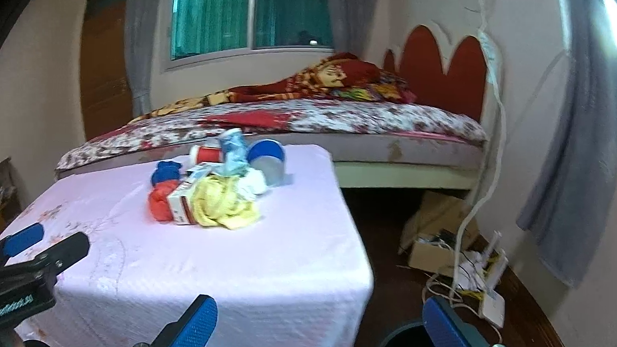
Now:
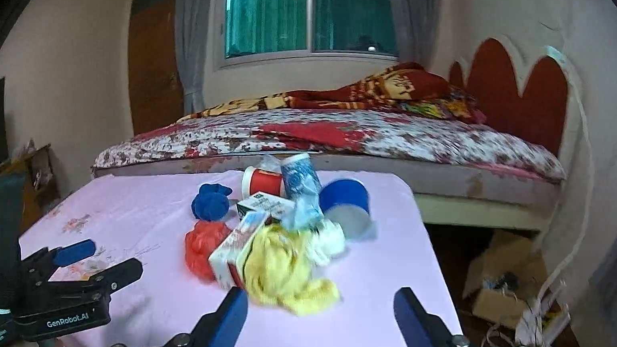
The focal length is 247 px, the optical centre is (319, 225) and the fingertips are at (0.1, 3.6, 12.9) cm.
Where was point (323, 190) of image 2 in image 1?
[249, 150]
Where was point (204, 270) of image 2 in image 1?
[163, 211]
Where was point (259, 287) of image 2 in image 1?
[202, 211]
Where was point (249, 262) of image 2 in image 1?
[195, 197]
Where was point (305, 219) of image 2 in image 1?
[233, 166]
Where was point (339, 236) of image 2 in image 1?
[262, 179]
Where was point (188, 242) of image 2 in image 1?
[150, 195]
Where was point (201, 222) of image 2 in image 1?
[159, 184]
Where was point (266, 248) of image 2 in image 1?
[206, 184]
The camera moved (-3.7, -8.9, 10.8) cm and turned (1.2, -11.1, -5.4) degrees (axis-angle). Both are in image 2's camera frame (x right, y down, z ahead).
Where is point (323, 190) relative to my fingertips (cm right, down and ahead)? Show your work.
Match in image 1: (249, 150)
Lens distortion: too large to triangulate
Estimated depth ≈ 34.7 cm
Right of the camera = (x - centre x) · depth / focal length = (323 - 319) · 34.7 / 247 = 0.6 cm
Down from the camera = (y - centre y) · depth / focal length = (190 - 225) · 34.7 / 247 = -4.9 cm
Offset = (right, down, depth) - fingertips = (0.6, -4.9, 34.7) - (0.1, 3.6, 12.9) = (0.5, -8.5, 21.8) cm
Would closing now pinch that exact spot? no
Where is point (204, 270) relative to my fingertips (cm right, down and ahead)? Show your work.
Match in image 1: (163, 211)
Lens distortion: too large to triangulate
Estimated depth ≈ 27.1 cm
Right of the camera ≈ -14.0 cm
Down from the camera ≈ 5.4 cm
Offset = (right, down, depth) - fingertips = (-14.0, 5.4, 27.1) - (0.1, 3.6, 12.9) = (-14.1, 1.8, 14.2) cm
Would closing now pinch that exact spot? no
